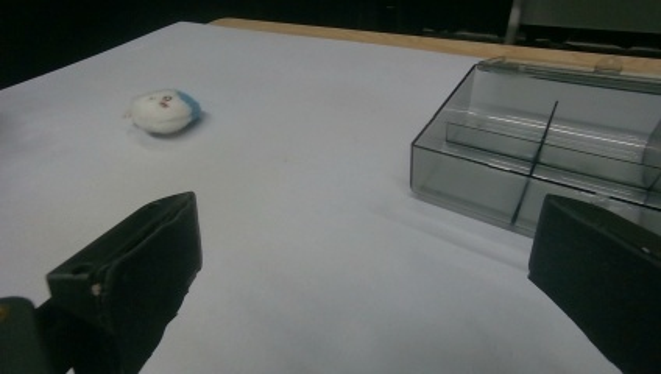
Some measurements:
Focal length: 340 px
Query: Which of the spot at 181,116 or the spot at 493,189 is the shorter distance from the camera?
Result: the spot at 493,189
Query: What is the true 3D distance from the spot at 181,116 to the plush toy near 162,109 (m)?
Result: 0.016 m
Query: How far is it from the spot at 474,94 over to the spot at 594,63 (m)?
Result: 0.215 m
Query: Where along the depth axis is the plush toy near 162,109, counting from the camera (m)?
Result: 0.301 m
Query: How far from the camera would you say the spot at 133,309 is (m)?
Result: 0.061 m
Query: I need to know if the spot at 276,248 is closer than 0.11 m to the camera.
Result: no
